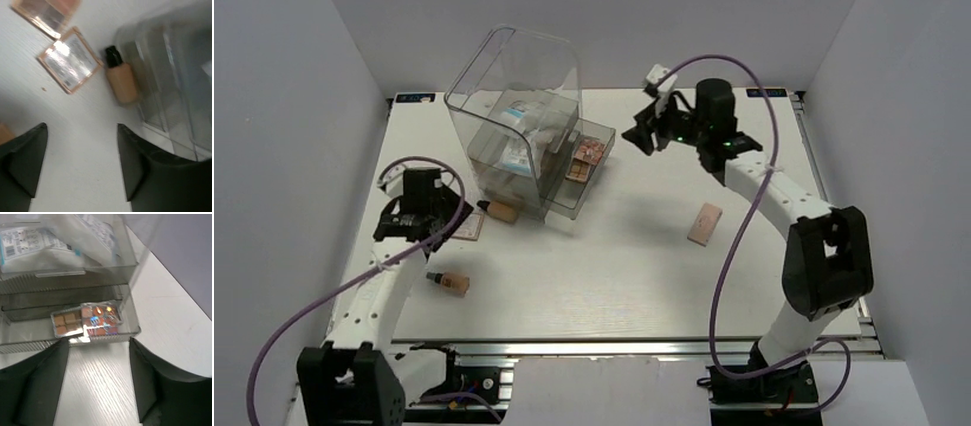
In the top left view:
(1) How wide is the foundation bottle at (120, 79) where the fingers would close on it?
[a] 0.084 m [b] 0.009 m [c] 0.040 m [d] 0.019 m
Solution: [c] 0.040 m
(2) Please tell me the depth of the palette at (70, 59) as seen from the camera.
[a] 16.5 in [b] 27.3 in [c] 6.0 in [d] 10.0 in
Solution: [d] 10.0 in
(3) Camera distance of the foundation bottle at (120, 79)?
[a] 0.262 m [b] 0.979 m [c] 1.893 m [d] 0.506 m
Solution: [a] 0.262 m
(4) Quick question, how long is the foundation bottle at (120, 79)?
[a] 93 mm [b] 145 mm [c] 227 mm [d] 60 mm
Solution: [a] 93 mm
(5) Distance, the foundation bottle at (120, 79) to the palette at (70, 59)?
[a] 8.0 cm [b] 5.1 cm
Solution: [a] 8.0 cm
